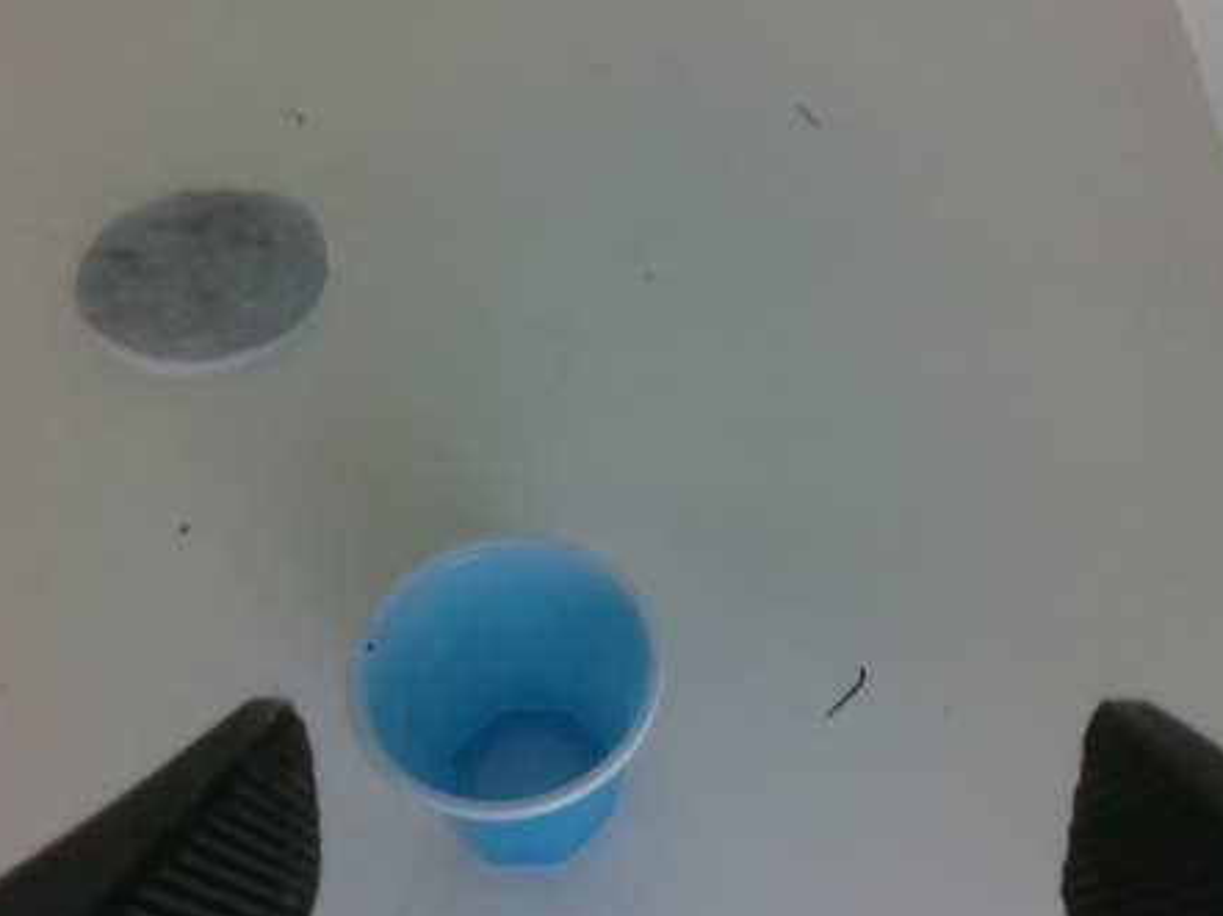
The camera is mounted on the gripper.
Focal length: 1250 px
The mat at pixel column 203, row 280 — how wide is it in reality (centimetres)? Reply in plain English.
Width-wise, the mat at pixel column 203, row 280 comes in at 9.1 cm.
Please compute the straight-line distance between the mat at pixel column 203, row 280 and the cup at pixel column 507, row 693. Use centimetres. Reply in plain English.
The estimated distance from the cup at pixel column 507, row 693 to the mat at pixel column 203, row 280 is 20.7 cm.
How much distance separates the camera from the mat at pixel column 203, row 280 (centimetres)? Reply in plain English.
From the look of it, the mat at pixel column 203, row 280 is 45.4 cm from the camera.
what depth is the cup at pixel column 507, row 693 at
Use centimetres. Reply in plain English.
The cup at pixel column 507, row 693 lies at roughly 34.5 cm from the camera.
